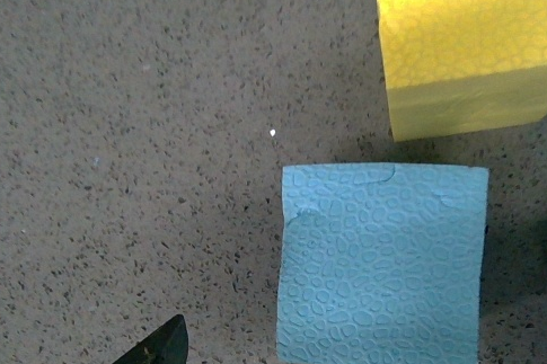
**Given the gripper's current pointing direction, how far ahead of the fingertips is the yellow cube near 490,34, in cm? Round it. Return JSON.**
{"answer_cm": 5}

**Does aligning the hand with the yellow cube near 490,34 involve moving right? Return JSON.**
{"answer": true}

